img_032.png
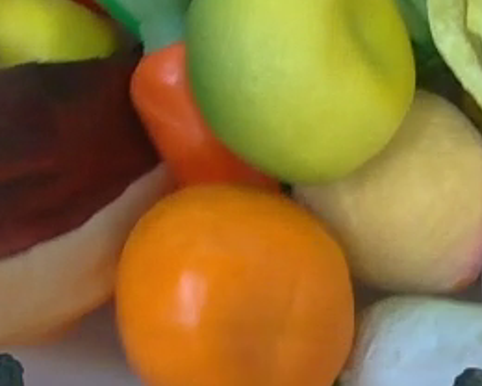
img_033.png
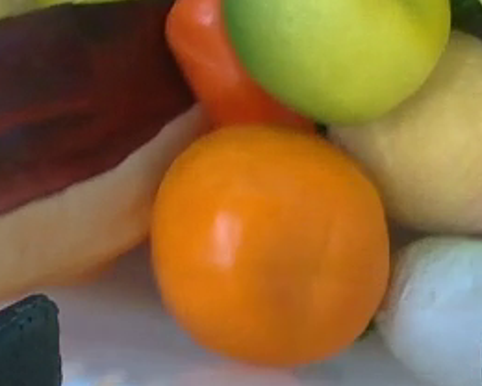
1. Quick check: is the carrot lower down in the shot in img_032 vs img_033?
yes
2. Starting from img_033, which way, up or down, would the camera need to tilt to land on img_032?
up
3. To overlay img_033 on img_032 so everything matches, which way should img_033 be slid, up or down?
down
